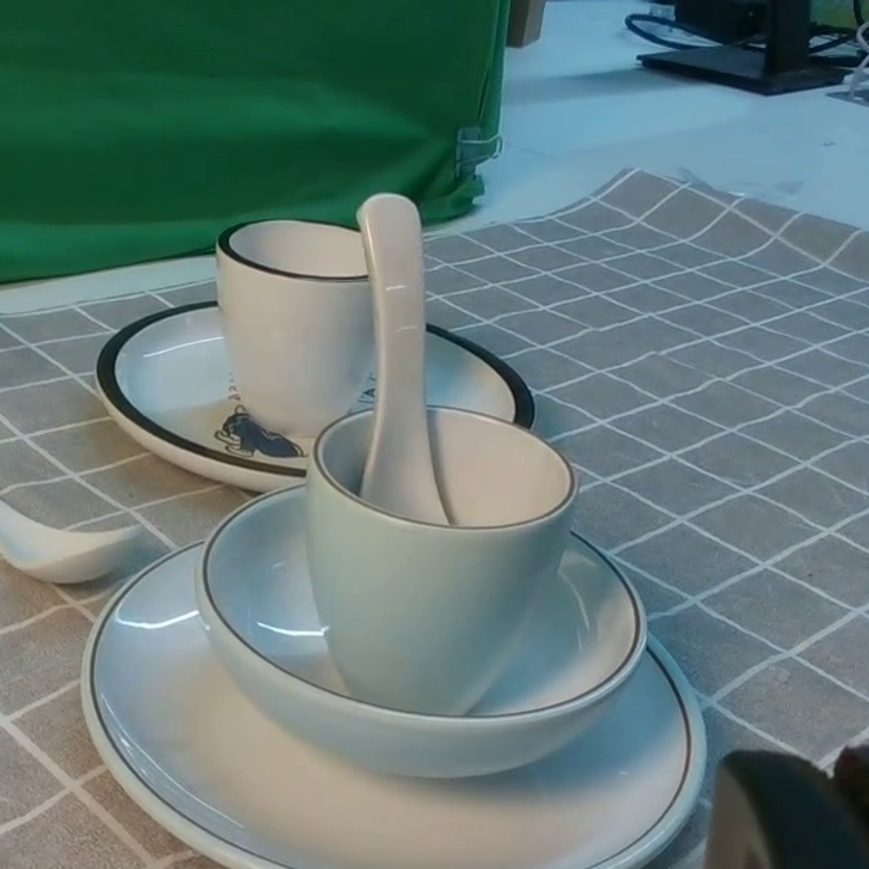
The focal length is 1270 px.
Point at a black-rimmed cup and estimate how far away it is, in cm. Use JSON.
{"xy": [297, 314], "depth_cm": 49.2}
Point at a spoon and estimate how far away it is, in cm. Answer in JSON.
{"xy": [66, 557], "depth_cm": 42.9}
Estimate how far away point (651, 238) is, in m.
0.86
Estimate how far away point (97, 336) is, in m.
0.62
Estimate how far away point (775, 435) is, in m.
0.60
